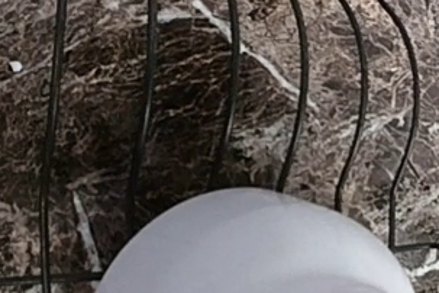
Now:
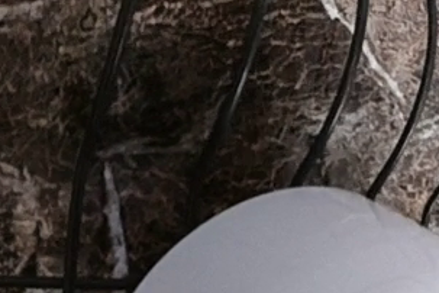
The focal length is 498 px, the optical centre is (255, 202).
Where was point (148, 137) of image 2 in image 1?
[103, 169]
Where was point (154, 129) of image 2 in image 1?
[107, 162]
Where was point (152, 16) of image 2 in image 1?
[93, 77]
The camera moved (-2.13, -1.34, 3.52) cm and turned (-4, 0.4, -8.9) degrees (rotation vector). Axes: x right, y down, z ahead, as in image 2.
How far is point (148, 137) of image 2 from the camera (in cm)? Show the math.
Match in image 1: (103, 169)
Lens distortion: too large to triangulate
Depth by eye: about 12.3 cm
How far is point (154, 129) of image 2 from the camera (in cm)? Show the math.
Match in image 1: (107, 162)
Lens distortion: too large to triangulate
Depth by eye: about 12.3 cm
